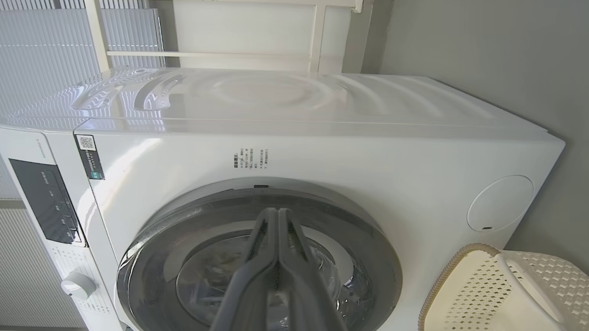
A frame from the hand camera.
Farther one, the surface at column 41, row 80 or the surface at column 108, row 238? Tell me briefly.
That's the surface at column 41, row 80.
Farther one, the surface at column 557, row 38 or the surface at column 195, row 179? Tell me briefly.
That's the surface at column 557, row 38.
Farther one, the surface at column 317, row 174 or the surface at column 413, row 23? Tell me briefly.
That's the surface at column 413, row 23.
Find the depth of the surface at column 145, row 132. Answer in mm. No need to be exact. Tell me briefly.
It's about 348 mm away.
